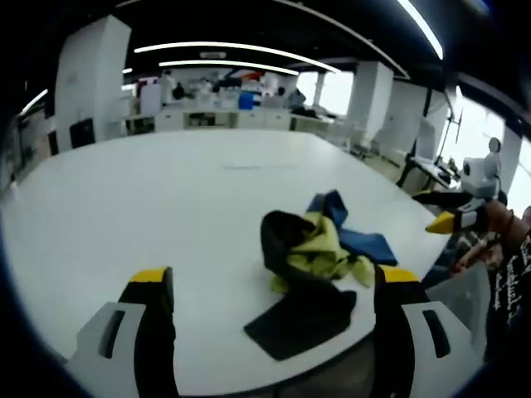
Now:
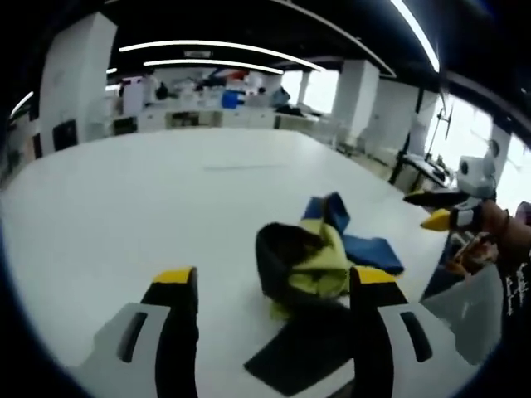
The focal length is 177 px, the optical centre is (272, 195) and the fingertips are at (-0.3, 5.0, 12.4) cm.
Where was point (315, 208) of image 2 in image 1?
[317, 203]
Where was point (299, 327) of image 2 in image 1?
[294, 299]
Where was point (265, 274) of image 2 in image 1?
[267, 253]
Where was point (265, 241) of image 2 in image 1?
[269, 226]
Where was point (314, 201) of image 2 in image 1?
[317, 197]
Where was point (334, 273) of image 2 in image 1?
[324, 254]
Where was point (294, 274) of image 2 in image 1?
[292, 255]
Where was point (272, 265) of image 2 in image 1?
[274, 246]
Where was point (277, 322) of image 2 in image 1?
[277, 295]
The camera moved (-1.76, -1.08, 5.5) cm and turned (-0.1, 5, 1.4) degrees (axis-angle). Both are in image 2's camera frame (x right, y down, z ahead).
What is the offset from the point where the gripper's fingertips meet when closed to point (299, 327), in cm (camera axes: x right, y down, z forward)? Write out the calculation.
Match in image 1: (294, 299)
Lens distortion: too large to triangulate
Estimated depth ≈ 17.1 cm
Right of the camera ≈ 3.3 cm
Down from the camera ≈ 16.3 cm
From the fingertips = (right, down, depth) − fingertips = (3.3, 16.3, 17.1) − (-0.3, 5.0, 12.4) = (3.6, 11.3, 4.7) cm
Between the fingers? no
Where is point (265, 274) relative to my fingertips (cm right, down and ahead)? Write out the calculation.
Match in image 1: (267, 253)
Lens distortion: too large to triangulate
Estimated depth ≈ 16.6 cm
Right of the camera ≈ -0.7 cm
Down from the camera ≈ 8.0 cm
From the fingertips = (right, down, depth) − fingertips = (-0.7, 8.0, 16.6) − (-0.3, 5.0, 12.4) = (-0.4, 3.0, 4.2) cm
Between the fingers? no
